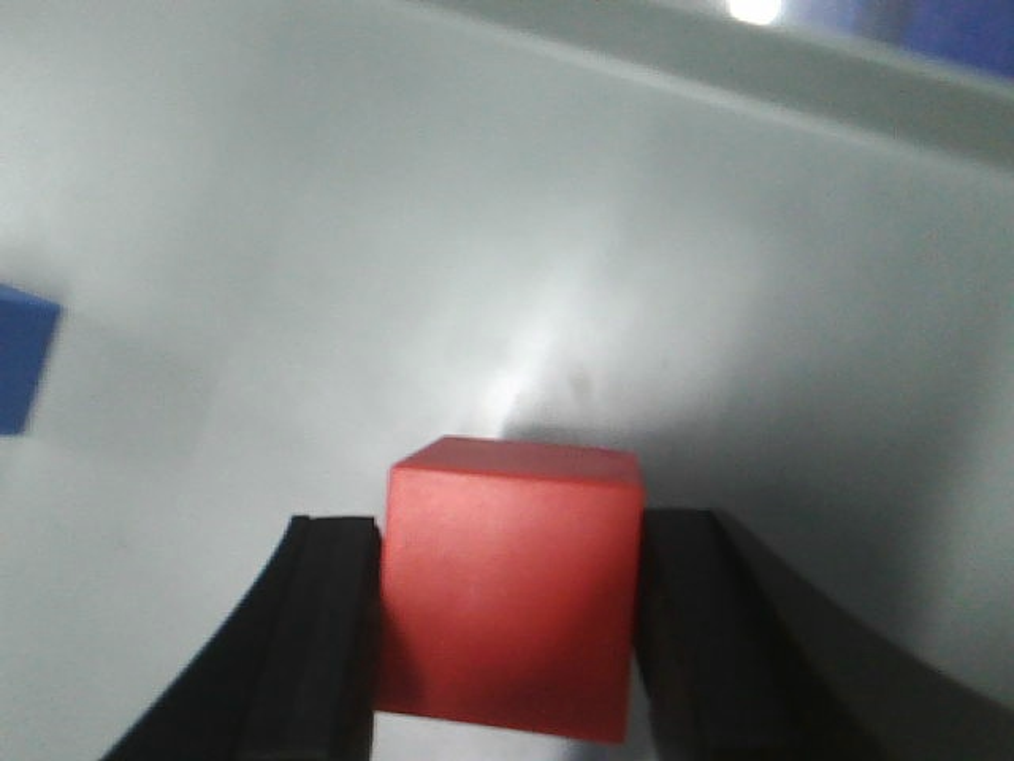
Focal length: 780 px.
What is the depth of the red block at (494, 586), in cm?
10.1
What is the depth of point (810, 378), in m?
0.165
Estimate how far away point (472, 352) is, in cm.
18.9
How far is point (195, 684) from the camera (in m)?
0.080
